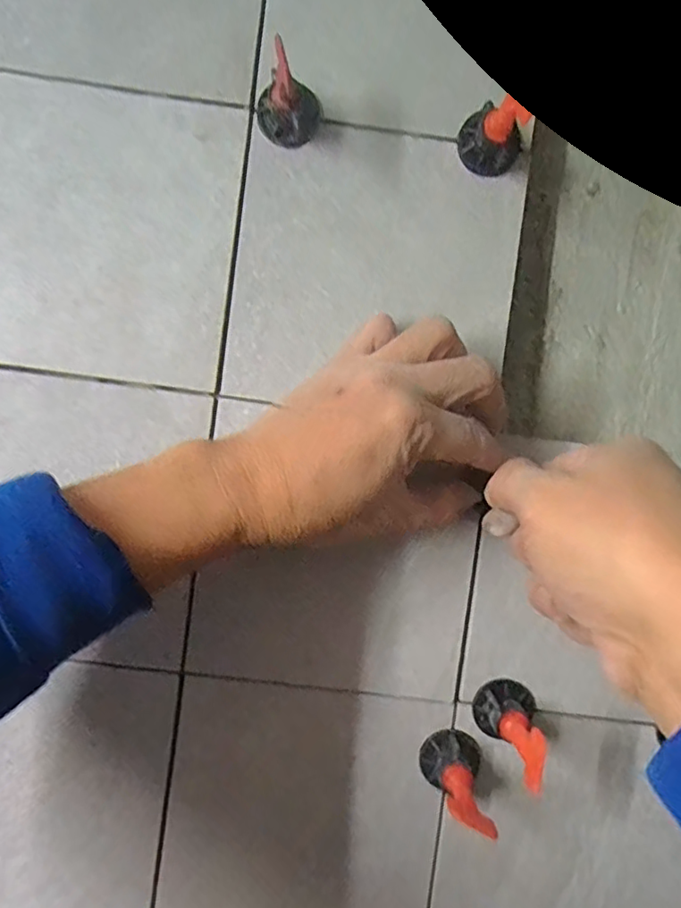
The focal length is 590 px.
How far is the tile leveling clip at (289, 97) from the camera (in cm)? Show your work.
Edges: (277, 34), (297, 148)
Real size ~ 5.7 cm
Size in pixels = sqrt((297 - 277)**2 + (148 - 34)**2) = 116 px
Depth = focal length * real size / size in pixels = 590 * 5.7 / 116 = 29.0 cm
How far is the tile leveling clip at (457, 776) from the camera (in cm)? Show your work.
Edges: (454, 728), (477, 832)
Real size ~ 5.4 cm
Size in pixels = sqrt((477 - 454)**2 + (832 - 728)**2) = 107 px
Depth = focal length * real size / size in pixels = 590 * 5.4 / 107 = 29.8 cm
